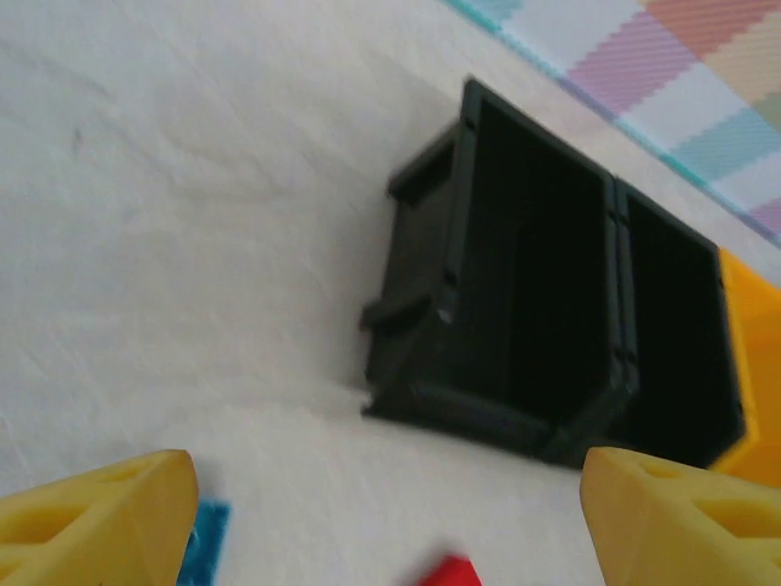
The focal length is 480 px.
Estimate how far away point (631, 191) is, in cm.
30.8
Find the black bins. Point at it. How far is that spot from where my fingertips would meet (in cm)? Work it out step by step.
Where the fingertips would meet: pixel (387, 475), depth ≈ 9.3 cm
Black bins: pixel (537, 330), depth ≈ 30.0 cm
Forward = object depth - fingertip depth = 30.0 - 9.3 = 20.7 cm
Right of the fingertips ≈ 9.6 cm
Down from the fingertips ≈ -1.3 cm
Total distance = √(forward² + right² + down²) = √(20.7² + 9.6² + (-1.3)²) = 22.9 cm
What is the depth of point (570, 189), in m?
0.312
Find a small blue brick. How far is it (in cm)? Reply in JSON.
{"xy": [208, 543], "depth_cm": 18.0}
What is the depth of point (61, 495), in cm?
7.1
